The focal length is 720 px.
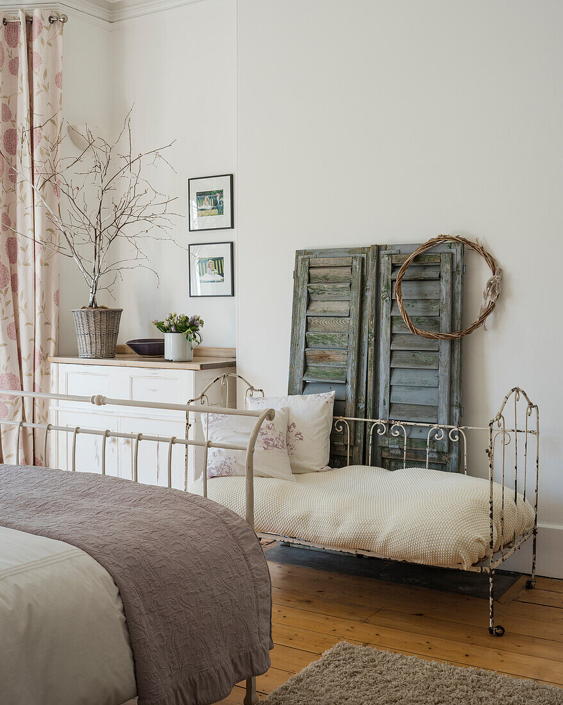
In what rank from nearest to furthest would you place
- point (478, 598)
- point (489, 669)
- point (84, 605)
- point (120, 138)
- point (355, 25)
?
point (84, 605) < point (489, 669) < point (478, 598) < point (355, 25) < point (120, 138)

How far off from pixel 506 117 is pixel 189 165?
1.91m

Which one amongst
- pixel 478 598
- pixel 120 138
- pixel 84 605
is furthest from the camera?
pixel 120 138

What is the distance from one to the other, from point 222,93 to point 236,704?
129 inches

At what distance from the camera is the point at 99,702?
141cm

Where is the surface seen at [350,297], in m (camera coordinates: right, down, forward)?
(0.33, -0.26, 3.37)

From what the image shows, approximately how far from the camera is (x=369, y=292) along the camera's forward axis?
3305mm

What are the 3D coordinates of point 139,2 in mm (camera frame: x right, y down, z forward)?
(-853, -2107, 4316)

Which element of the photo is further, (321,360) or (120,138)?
(120,138)

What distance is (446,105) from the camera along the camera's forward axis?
317 centimetres

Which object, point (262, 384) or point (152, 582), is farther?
point (262, 384)

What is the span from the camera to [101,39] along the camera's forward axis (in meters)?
4.45

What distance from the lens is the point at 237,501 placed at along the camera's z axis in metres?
2.82

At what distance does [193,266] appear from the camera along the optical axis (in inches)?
167

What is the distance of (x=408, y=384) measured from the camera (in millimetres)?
3180

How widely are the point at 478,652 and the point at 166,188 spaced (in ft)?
10.2

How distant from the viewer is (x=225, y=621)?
67.4 inches

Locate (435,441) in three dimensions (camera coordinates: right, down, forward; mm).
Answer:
(671, 386, 3113)

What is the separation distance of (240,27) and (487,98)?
1.36m

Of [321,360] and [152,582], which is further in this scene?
[321,360]

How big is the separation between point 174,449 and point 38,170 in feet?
5.85

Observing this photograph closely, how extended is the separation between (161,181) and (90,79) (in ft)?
2.55

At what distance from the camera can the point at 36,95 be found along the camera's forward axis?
4047 mm
